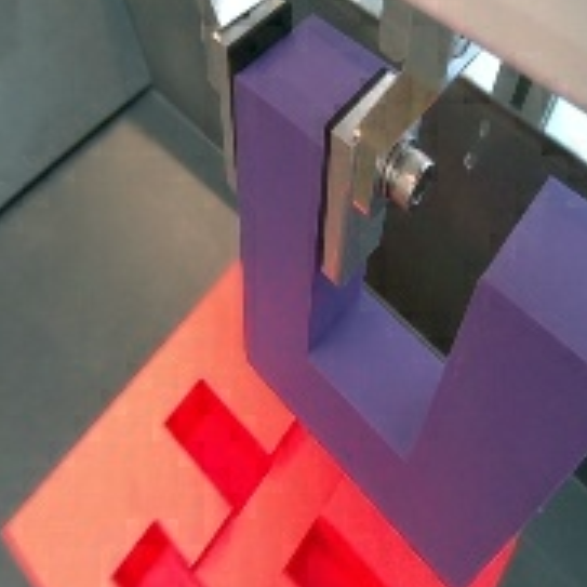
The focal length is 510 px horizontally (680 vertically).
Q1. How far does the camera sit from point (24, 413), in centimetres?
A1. 37.3 centimeters

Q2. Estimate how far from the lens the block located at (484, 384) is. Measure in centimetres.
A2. 11.7 centimeters

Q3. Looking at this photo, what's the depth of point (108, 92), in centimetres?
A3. 50.4 centimeters

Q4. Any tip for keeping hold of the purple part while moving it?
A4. Keep the jaws firmly closed on its arm.

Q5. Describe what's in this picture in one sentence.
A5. Metal gripper jaws hold one arm of a purple U-shaped block above a red piece with rectangular slots, on a grey surface.

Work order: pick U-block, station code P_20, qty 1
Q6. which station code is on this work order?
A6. The station code is P_20.

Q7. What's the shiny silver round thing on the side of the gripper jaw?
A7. A bolt or screw head.

